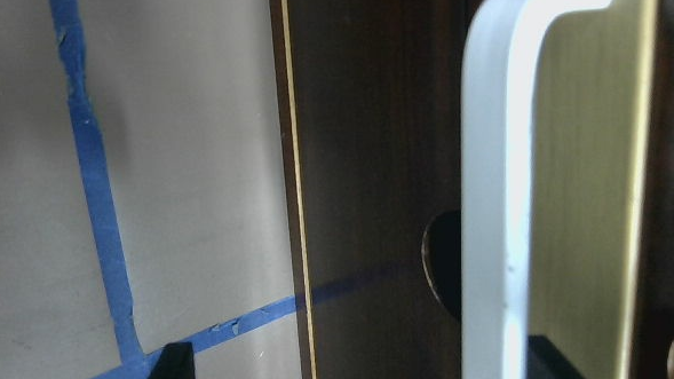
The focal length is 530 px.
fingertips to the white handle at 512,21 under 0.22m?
Yep
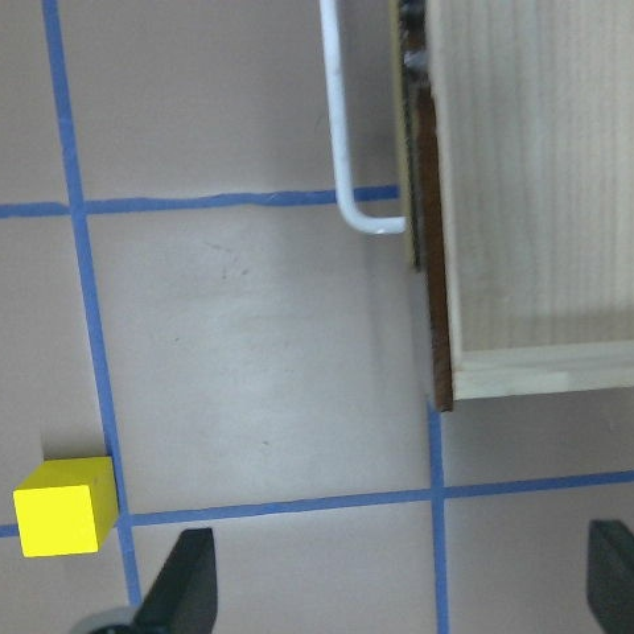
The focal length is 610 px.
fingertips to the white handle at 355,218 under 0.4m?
Yep
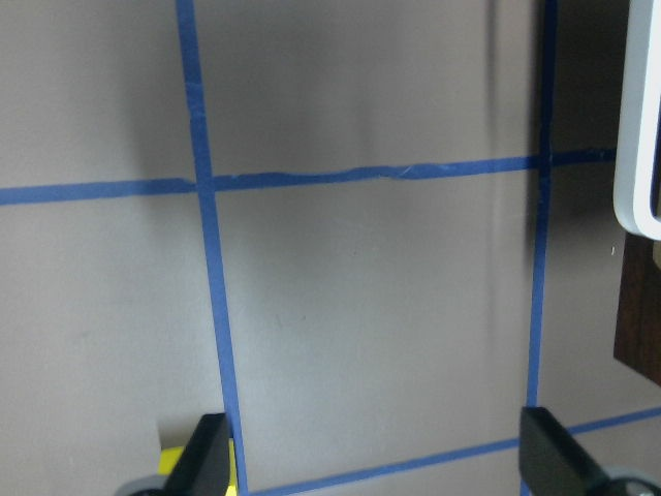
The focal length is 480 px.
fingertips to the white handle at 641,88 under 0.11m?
Nope
